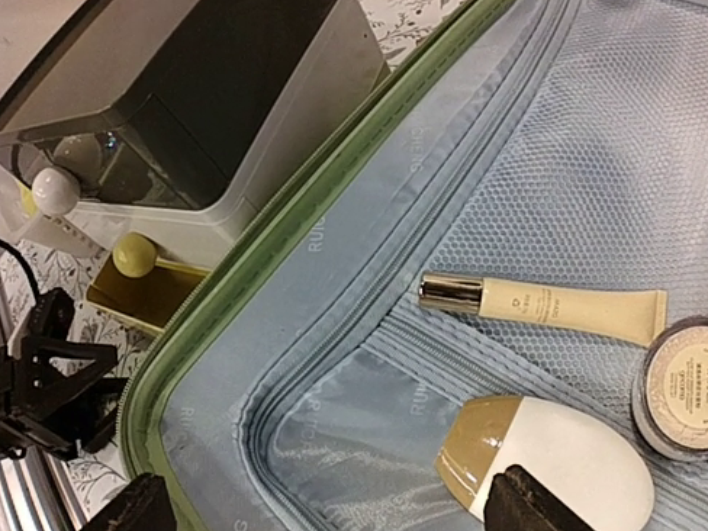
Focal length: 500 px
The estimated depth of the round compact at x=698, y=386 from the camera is 170mm.
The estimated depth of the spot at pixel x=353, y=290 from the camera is 238mm.
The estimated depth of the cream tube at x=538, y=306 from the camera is 213mm.
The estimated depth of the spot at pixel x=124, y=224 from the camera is 283mm.
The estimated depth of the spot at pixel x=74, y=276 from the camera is 494mm.
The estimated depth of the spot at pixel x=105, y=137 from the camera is 186mm.
